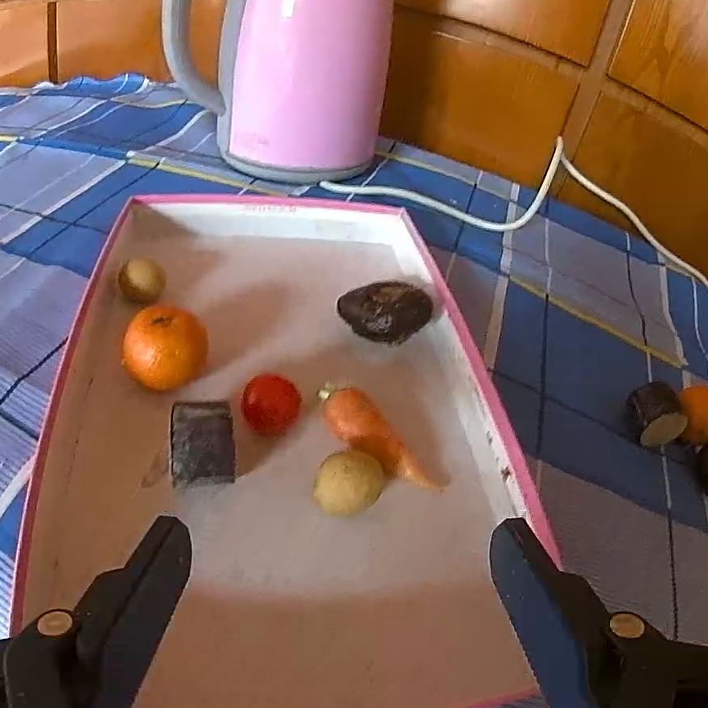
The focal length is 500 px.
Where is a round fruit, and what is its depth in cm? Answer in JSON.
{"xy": [348, 483], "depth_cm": 18.3}
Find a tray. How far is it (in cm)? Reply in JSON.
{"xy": [77, 344], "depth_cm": 20.3}
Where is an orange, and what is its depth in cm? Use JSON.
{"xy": [163, 346], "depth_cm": 20.0}
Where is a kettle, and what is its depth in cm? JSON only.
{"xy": [302, 47], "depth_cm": 30.9}
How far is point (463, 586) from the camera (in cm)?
18.1
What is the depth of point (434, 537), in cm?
19.4
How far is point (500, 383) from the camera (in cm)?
26.9
